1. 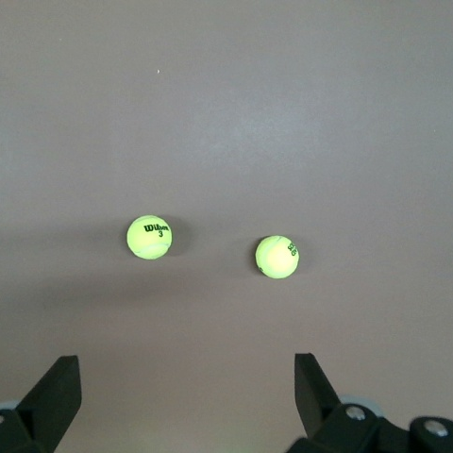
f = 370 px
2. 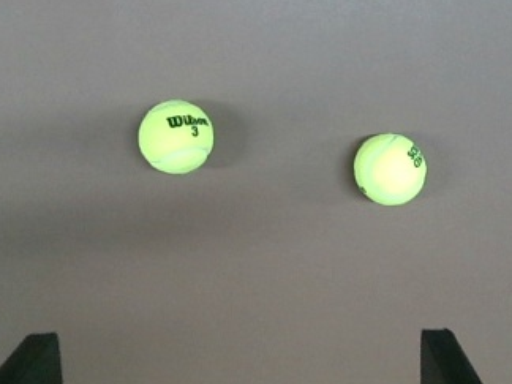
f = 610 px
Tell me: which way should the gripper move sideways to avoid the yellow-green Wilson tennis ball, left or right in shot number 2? left
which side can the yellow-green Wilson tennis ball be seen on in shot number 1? left
